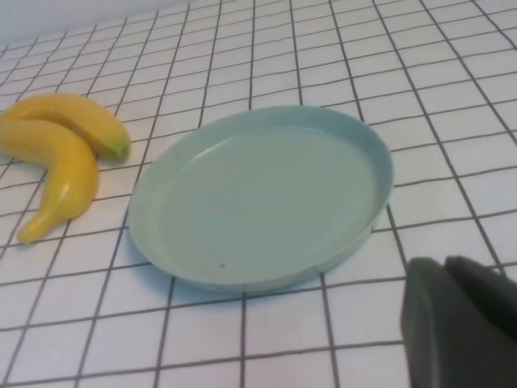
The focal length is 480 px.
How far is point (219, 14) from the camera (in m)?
0.649
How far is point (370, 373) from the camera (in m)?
0.233
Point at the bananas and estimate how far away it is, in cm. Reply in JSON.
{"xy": [60, 153], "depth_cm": 38.9}
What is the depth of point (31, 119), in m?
0.469
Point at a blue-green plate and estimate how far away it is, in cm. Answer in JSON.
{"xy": [258, 195], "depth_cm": 34.6}
